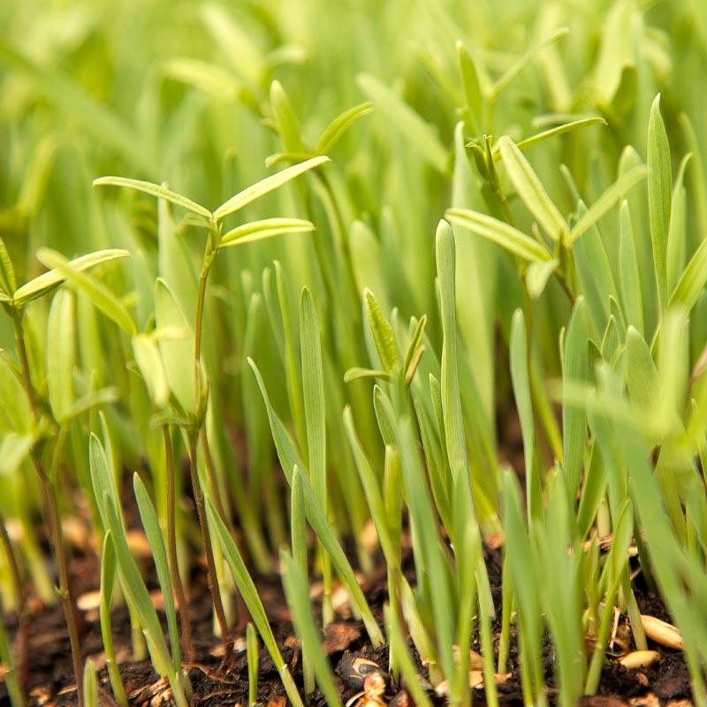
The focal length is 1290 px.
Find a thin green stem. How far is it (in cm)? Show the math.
Pixel: (172, 549)
Edges: (163, 427), (188, 660)
Apparent size = sqrt((188 - 163)**2 + (660 - 427)**2) = 234 px
Real size ~ 3.6 cm
Distance = focal length * real size / apparent size = 1290 * 3.6 / 234 = 19.8 cm
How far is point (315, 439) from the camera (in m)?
0.20
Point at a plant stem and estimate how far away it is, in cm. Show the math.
Pixel: (210, 468)
Edges: (210, 235), (224, 659)
Apparent size = sqrt((224 - 210)**2 + (659 - 235)**2) = 424 px
Real size ~ 6.3 cm
Distance = focal length * real size / apparent size = 1290 * 6.3 / 424 = 19.2 cm
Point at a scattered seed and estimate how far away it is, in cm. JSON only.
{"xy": [639, 659], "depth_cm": 18.9}
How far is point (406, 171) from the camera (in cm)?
24.6
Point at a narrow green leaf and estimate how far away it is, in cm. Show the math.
Pixel: (317, 513)
Edges: (248, 359), (378, 642)
Apparent size = sqrt((378 - 248)**2 + (642 - 359)**2) = 311 px
Real size ~ 4.6 cm
Distance = focal length * real size / apparent size = 1290 * 4.6 / 311 = 19.1 cm
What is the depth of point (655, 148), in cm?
18.8
